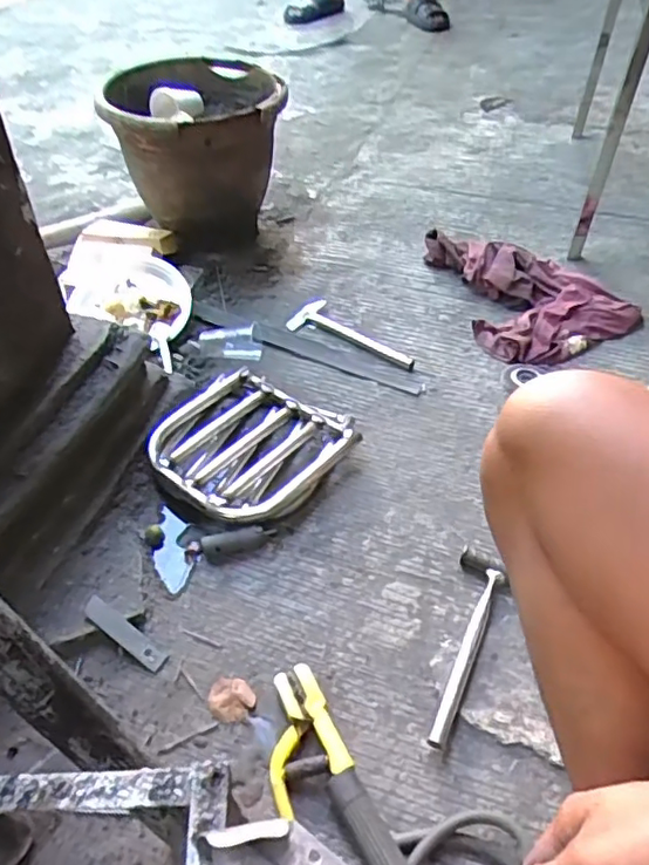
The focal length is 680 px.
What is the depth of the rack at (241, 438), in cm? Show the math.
Endpoints: (147, 455), (360, 434)
Real size ≈ 32.3 cm
Size in the image = √((360 - 147)² + (455 - 434)²) = 214 px
Distance = focal length × real size / size in the image = 680 × 32.3 / 214 = 102.6 cm
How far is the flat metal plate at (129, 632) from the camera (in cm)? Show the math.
Endpoints: (87, 603), (163, 666)
Real size ≈ 12.0 cm
Size in the image = √((163 - 87)² + (666 - 603)²) = 99 px
Distance = focal length × real size / size in the image = 680 × 12.0 / 99 = 82.4 cm
